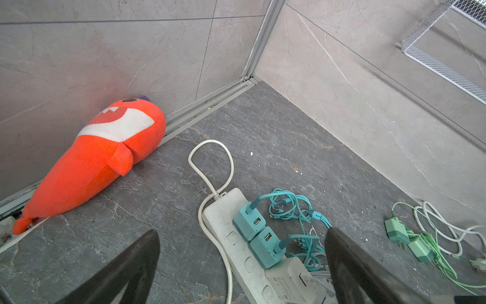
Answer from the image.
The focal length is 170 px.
To blur out the green plug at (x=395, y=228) for privacy, which half of the image can stay sharp, right or left?
Answer: Left.
Hit the green plug from its right side, as seen in the image: would it move toward the picture's middle?
Answer: Yes.
